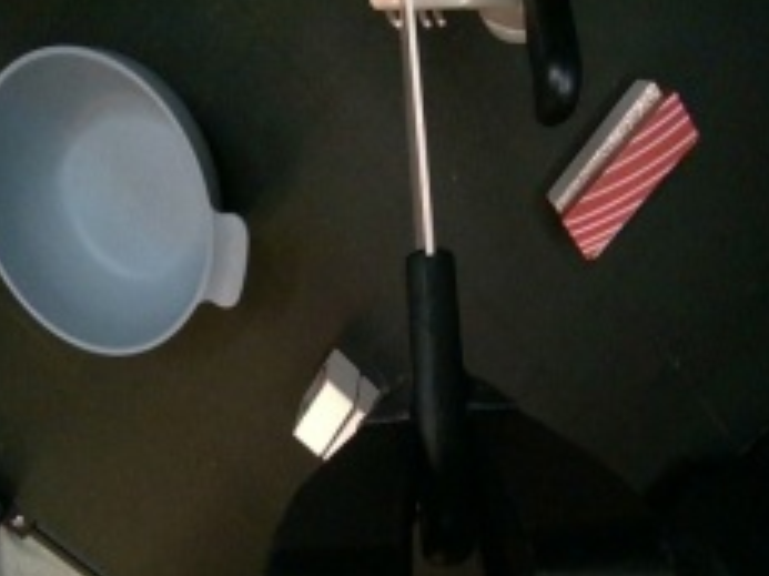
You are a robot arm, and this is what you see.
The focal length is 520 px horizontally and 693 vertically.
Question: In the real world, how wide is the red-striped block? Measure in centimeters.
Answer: About 2.4 cm.

